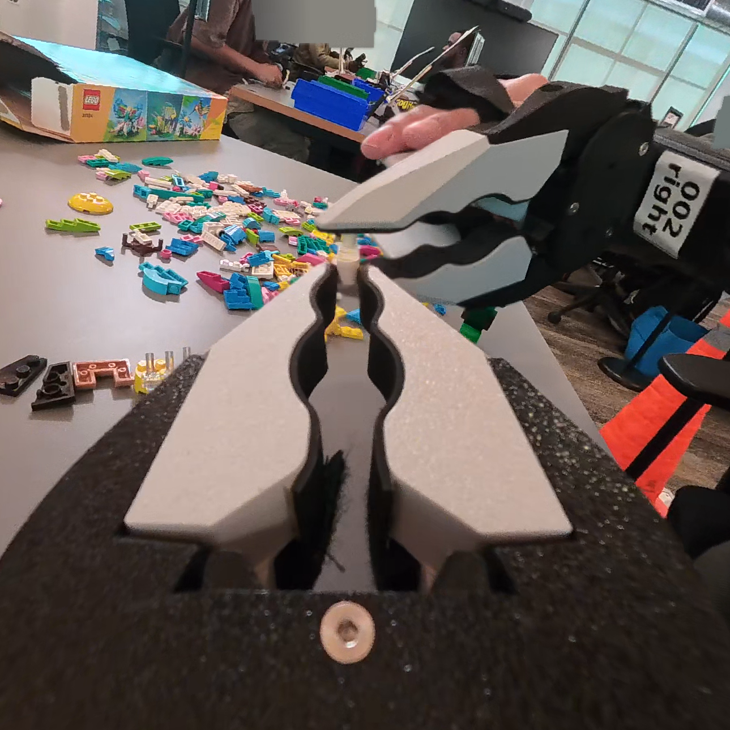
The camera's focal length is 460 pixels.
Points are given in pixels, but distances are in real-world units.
Going straight from point (566, 673) to point (527, 555) covers 15 mm.
In this image, the depth of point (698, 321) is roughly 2672 mm.
Point (566, 673) lies at roughly 52 mm from the camera.
The estimated depth of point (640, 355) from the camera is 2251 mm.
Going straight from point (698, 321) to point (388, 146) covers 3116 mm.
